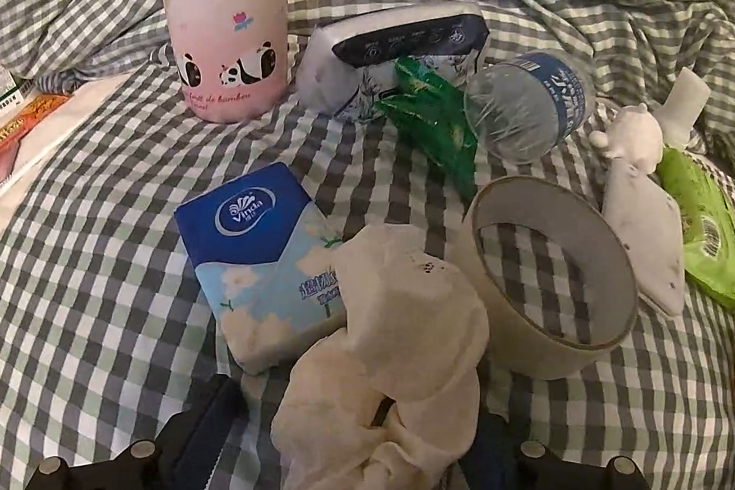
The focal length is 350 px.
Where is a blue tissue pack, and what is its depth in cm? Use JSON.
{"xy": [259, 243], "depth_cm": 11.9}
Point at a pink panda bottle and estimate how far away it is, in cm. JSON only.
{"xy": [215, 60], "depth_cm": 16.8}
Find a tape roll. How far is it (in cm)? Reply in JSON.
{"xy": [532, 203], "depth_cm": 13.9}
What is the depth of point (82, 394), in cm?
11.4
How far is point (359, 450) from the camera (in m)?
0.080
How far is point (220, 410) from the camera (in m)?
0.097
